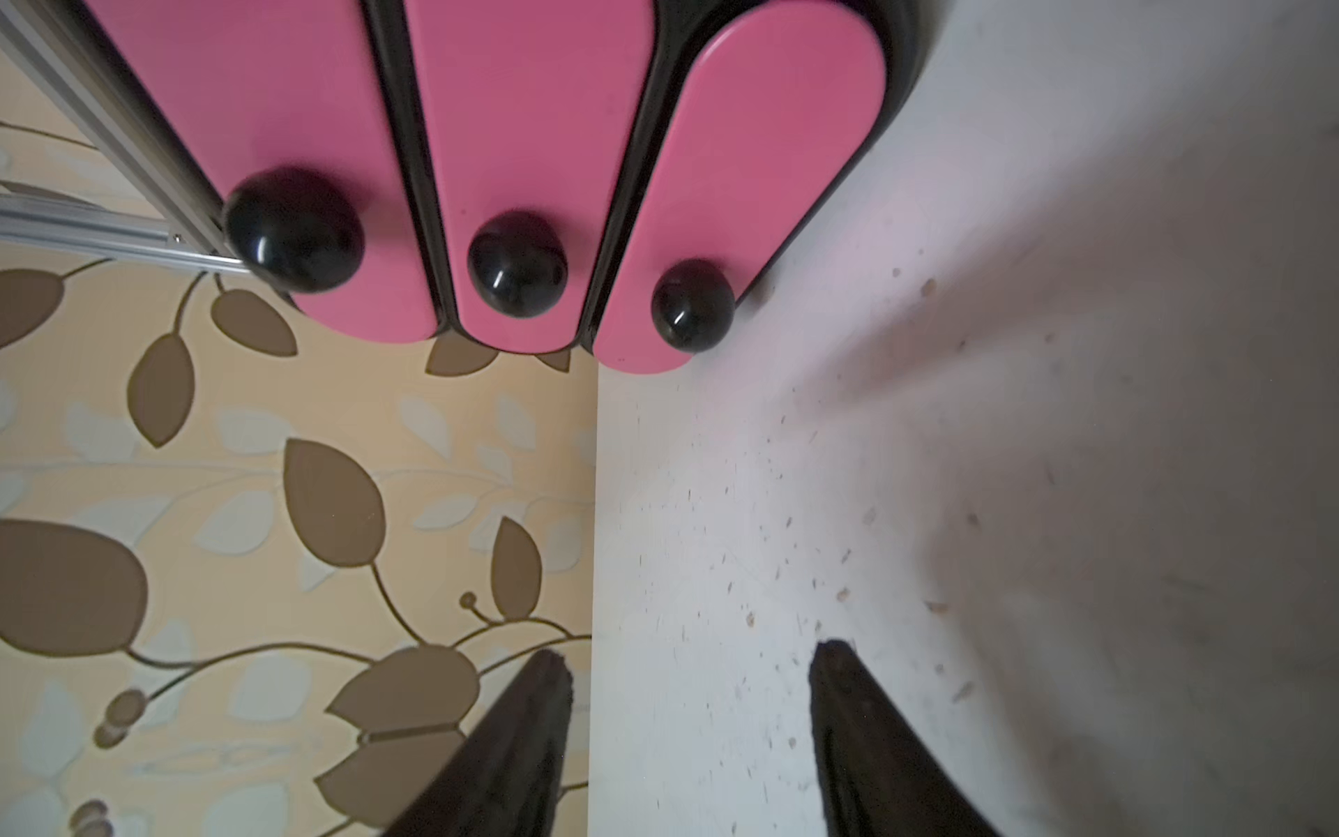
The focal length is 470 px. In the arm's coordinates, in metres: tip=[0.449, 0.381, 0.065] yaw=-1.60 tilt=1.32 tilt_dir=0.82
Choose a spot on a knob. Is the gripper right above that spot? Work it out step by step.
Knob: pixel (290, 222)
Spot straight below the gripper: (905, 657)
Offset right in the image: about -0.037 m
Offset up in the image: about 0.099 m
Image right, in the arm's axes = (cos(yaw), sin(yaw)) = (cos(-1.60), sin(-1.60)) = (-0.029, -1.000)
Image up, in the arm's axes = (-sin(yaw), cos(yaw)) = (1.000, -0.029)
Move = offset right * image right + offset up * image up = -0.037 * (-0.029, -1.000) + 0.099 * (1.000, -0.029) = (0.100, 0.034) m
Goal = tip + move = (0.449, 0.381) + (0.100, 0.034) = (0.549, 0.415) m
Length of the move = sqrt(0.100^2 + 0.034^2) = 0.106 m
Lined up (within 0.02 m)? 0.106 >= 0.02, so no
